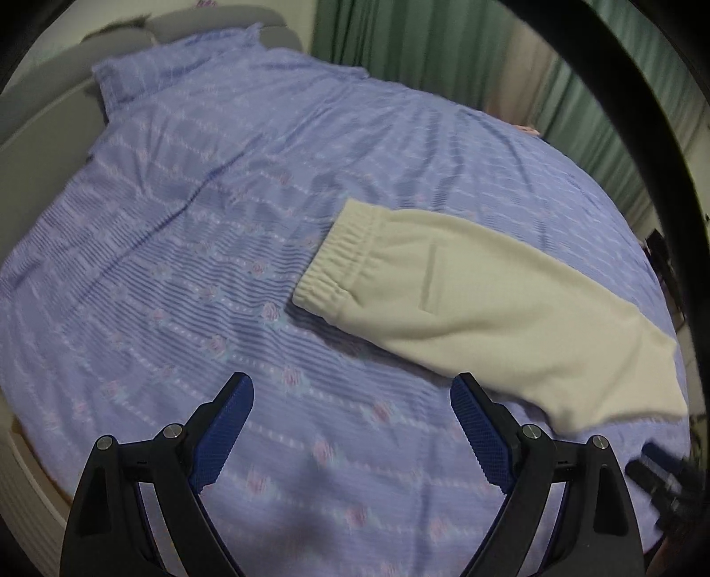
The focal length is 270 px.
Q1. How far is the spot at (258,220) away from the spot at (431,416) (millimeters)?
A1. About 307 mm, straight-line.

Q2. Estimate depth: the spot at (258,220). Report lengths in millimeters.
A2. Maybe 336 mm.

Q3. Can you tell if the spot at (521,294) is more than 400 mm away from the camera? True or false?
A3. false

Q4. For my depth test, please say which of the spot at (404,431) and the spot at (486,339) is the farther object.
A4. The spot at (486,339) is deeper.

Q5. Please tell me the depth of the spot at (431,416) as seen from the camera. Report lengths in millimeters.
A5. About 230 mm from the camera.

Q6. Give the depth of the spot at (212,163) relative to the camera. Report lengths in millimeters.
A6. Depth: 357 mm.

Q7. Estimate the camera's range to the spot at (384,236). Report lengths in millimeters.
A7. Estimated at 285 mm.

